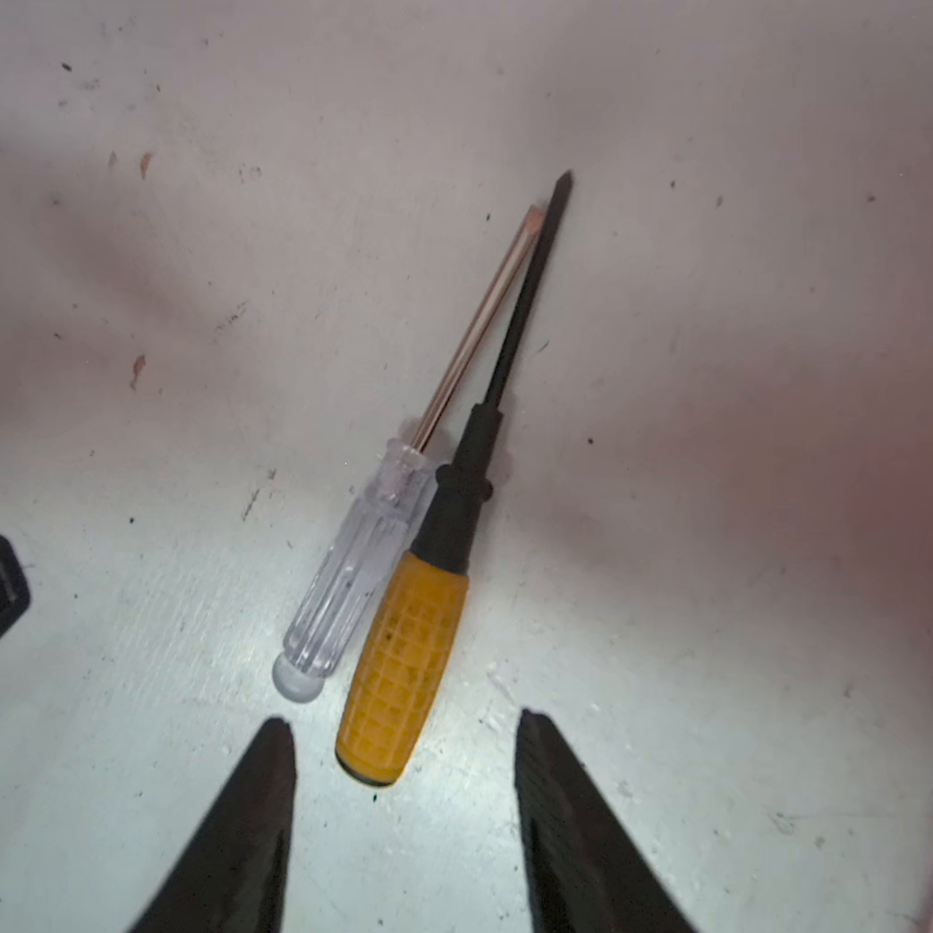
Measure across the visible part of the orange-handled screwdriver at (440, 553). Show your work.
Actual size ≈ 16.1 cm
Edge pixels: (360, 781), (572, 182)
Size in pixels = √((572 − 360)² + (781 − 182)²) = 635 px
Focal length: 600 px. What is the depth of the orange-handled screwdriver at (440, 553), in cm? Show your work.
Distance = focal length × actual size ÷ size in pixels = 600 × 16.1 ÷ 635 = 15.2 cm
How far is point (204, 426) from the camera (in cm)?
19.0
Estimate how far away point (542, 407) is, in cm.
16.9
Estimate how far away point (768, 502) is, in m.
0.156
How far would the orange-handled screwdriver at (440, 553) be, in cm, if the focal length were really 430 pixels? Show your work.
Distance = focal length × actual size ÷ size in pixels = 430 × 16.1 ÷ 635 = 10.9 cm
